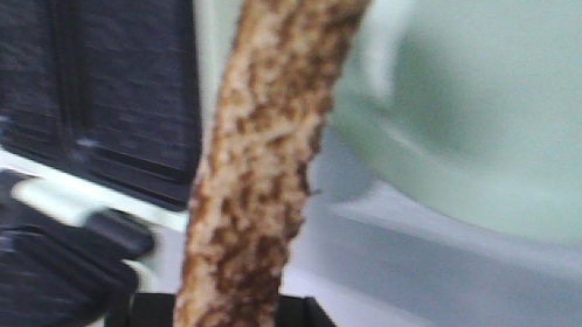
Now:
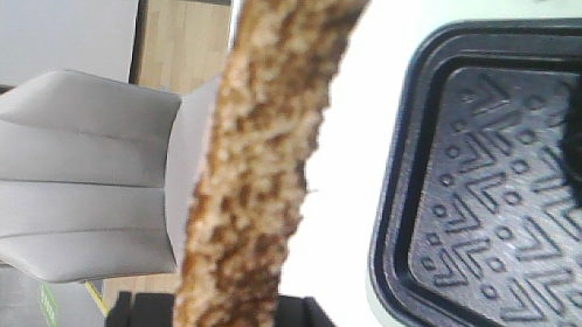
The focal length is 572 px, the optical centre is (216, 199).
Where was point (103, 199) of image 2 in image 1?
out of view
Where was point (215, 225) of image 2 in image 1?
moved
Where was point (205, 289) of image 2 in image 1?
moved
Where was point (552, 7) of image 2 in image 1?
out of view
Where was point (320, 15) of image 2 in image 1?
moved
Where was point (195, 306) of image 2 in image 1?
moved
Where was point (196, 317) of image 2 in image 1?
moved
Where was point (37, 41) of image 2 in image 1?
out of view
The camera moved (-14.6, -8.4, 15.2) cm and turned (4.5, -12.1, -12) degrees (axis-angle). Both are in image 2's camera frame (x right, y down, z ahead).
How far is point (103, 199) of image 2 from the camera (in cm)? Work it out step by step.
In image 1: out of view, so can't triangulate
Estimated depth ≈ 139.1 cm
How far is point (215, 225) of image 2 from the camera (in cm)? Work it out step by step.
In image 1: it moved, so can't triangulate
Estimated depth ≈ 8.1 cm
